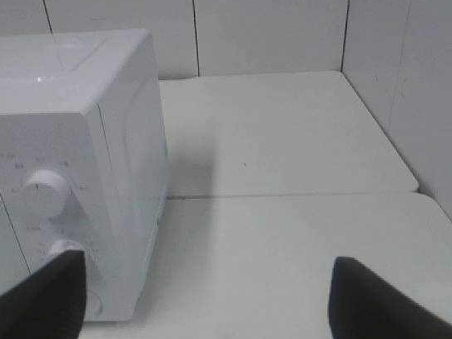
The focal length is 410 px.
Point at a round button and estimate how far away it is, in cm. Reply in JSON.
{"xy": [47, 191], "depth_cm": 34.3}
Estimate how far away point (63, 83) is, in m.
0.377
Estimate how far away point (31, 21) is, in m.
0.968
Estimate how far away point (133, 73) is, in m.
0.462
